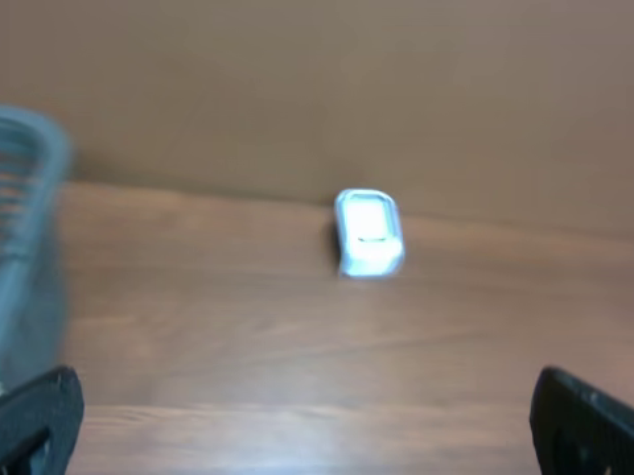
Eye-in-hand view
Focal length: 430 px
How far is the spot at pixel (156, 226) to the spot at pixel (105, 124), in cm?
17.6

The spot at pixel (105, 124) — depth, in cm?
65.3

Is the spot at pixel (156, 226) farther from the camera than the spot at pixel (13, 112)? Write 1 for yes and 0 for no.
1

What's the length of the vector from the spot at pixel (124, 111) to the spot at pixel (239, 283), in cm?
31.6

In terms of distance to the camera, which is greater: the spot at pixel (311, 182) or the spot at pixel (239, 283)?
spot at pixel (311, 182)

